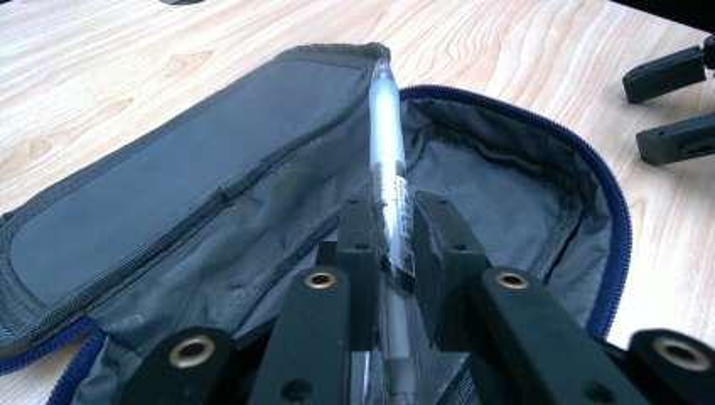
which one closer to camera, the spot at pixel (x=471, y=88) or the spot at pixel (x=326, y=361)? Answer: the spot at pixel (x=326, y=361)
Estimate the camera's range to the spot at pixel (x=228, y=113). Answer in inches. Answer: 8 inches
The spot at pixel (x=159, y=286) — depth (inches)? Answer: 5 inches
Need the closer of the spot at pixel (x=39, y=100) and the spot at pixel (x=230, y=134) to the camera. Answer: the spot at pixel (x=230, y=134)
